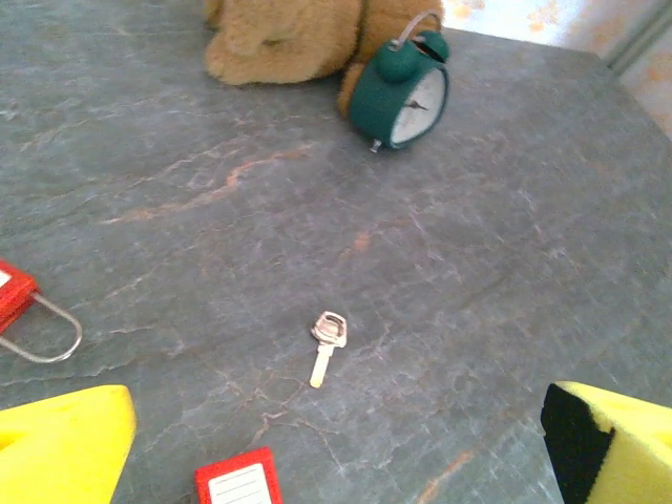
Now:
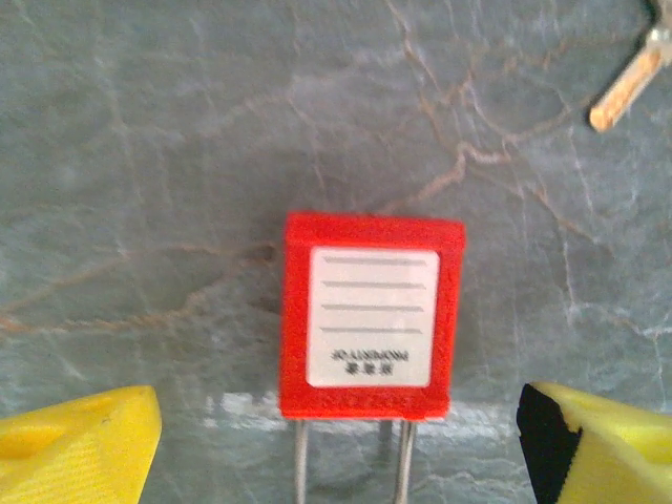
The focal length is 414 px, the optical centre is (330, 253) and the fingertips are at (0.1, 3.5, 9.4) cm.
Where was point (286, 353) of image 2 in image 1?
out of view
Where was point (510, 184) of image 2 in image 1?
[290, 422]
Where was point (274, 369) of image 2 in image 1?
out of view
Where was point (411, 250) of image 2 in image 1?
[249, 466]
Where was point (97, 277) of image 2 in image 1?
out of view
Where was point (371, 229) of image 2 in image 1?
[230, 464]
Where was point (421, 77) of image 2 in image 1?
[237, 393]
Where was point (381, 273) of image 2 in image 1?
[239, 481]
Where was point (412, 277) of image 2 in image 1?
[252, 477]
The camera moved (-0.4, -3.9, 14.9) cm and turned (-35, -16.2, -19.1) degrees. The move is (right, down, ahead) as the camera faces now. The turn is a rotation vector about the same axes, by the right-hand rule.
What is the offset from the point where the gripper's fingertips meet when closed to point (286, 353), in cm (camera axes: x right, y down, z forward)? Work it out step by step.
Same point in image 1: out of view, so can't triangulate
Estimated depth ≈ 8.8 cm
Right of the camera = (x - centre x) * depth / focal length = (286 - 330) * 8.8 / 414 = -0.9 cm
Down from the camera = (y - centre y) * depth / focal length = (353 - 253) * 8.8 / 414 = 2.1 cm
From the fingertips = (right, down, depth) - fingertips = (-0.9, 2.1, 8.8) - (0.1, 3.5, 9.4) = (-1.0, -1.4, -0.6) cm
Between the fingers? maybe
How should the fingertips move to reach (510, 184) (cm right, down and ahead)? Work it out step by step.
Same point in image 1: (290, 422)
Lens distortion: small
Without the rotation = (290, 422) rotated by (35, 16.2, 19.1) degrees = (400, 160)
Disparity in x = 400 - 510 = -110 px
Pixels from centre = 400 - 330 = 70 px
Depth = (focal length * move right - pixels from centre * move ahead) / disparity = (414 * (-0.4) - 70 * 14.9) / (-110) = (-165.6 - 1043) / (-110) = -1208.6 / (-110) = 11.0 cm
Right of the camera = (x - centre x) * depth / focal length = (510 - 330) * 11.0 / 414 = 4.8 cm
Down from the camera = (y - centre y) * depth / focal length = (184 - 253) * 11.0 / 414 = -1.8 cm
From the fingertips = (right, down, depth) - fingertips = (4.8, -1.8, 11.0) - (0.1, 3.5, 9.4) = (4.7, -5.3, 1.6) cm
Between the fingers? no
